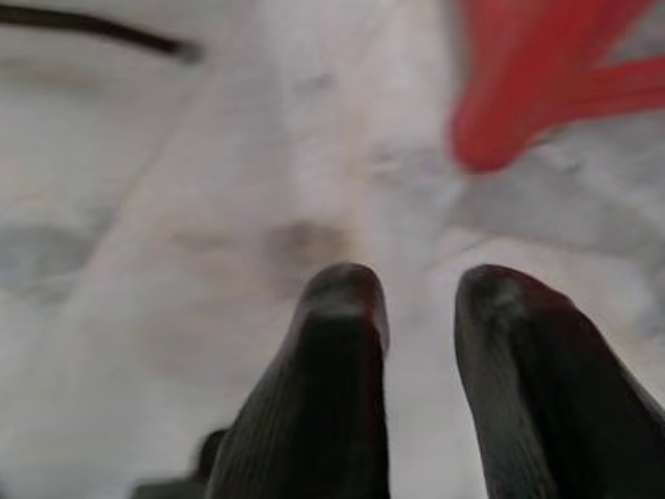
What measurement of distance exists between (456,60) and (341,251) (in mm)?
265

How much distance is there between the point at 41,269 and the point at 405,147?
419 mm

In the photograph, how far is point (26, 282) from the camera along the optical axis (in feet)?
2.21

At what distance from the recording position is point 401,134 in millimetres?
720

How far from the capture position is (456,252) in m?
0.70

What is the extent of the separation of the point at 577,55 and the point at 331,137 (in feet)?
0.98

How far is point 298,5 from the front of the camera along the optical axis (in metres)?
0.77

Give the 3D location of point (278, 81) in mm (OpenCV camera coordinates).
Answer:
(-63, -196, 740)

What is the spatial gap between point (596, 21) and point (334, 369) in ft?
1.51

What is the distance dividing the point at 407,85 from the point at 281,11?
7.20 inches

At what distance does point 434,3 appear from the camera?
762 mm

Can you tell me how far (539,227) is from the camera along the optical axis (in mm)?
709

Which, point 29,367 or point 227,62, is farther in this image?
point 227,62

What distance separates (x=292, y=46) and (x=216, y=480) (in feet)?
2.43

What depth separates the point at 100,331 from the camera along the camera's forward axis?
66.5 centimetres

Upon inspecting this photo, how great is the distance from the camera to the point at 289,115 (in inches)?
28.60

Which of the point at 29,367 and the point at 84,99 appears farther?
the point at 84,99

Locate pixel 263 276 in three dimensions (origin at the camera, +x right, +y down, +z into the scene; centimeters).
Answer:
(-7.3, 2.9, 68.3)

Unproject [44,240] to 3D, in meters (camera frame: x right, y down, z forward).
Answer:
(-0.312, -0.010, 0.686)

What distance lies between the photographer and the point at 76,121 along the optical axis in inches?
28.93
